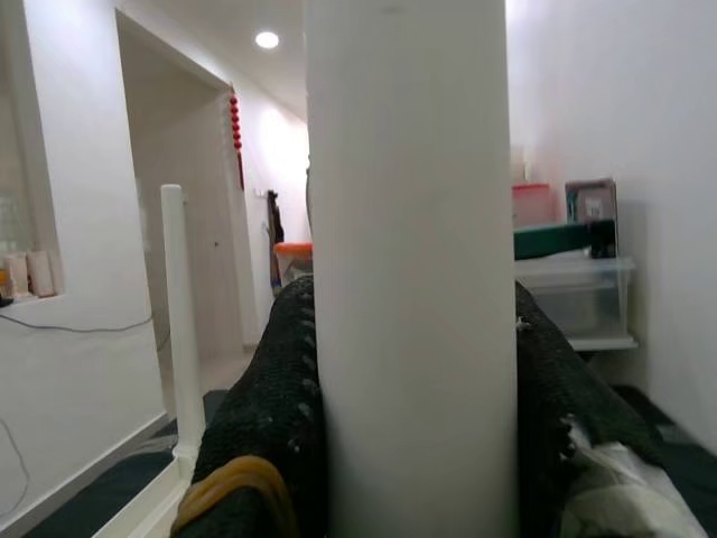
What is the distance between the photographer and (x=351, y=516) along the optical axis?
63 millimetres

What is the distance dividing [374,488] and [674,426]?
81.0 centimetres

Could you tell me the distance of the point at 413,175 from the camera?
58 mm

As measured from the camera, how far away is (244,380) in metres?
0.064

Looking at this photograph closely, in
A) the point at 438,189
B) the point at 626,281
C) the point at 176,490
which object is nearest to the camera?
the point at 438,189

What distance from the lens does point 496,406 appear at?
0.062 m

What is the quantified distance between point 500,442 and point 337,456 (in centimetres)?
2.3

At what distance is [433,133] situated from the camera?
0.058 m

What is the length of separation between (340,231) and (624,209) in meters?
0.905

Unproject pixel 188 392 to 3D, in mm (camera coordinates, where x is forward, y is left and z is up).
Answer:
(540, 205, -156)

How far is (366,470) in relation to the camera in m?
0.061

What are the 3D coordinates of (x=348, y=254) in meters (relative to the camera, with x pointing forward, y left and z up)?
(0.061, 0.001, 0.001)

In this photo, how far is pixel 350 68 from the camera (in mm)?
59

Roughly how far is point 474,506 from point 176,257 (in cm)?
49.3

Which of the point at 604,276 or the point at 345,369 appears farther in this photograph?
the point at 604,276

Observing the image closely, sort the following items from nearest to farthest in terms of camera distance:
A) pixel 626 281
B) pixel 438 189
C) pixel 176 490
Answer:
pixel 438 189 < pixel 176 490 < pixel 626 281

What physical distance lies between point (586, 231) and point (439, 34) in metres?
0.881

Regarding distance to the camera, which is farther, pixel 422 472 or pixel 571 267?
pixel 571 267

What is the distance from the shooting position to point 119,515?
46.5 centimetres

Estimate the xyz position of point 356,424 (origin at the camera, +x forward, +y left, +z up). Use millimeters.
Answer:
(62, 0, -22)

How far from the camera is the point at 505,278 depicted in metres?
0.063

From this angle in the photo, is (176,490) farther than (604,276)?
No
